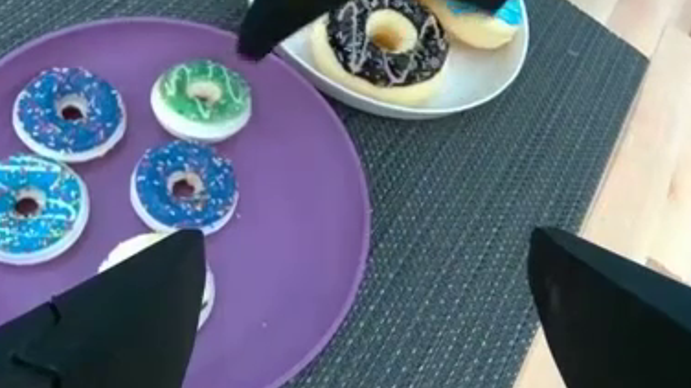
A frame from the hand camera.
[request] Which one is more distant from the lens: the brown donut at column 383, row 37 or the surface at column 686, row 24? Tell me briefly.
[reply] The surface at column 686, row 24 is deeper.
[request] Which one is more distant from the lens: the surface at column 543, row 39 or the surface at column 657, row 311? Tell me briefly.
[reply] The surface at column 543, row 39 is deeper.
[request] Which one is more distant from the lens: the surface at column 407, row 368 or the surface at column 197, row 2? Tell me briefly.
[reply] The surface at column 197, row 2 is deeper.
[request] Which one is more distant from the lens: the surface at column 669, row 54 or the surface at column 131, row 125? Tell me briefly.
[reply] The surface at column 669, row 54 is deeper.
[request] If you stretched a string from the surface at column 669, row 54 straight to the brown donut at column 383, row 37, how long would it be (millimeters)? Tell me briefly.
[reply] Close to 274 mm.
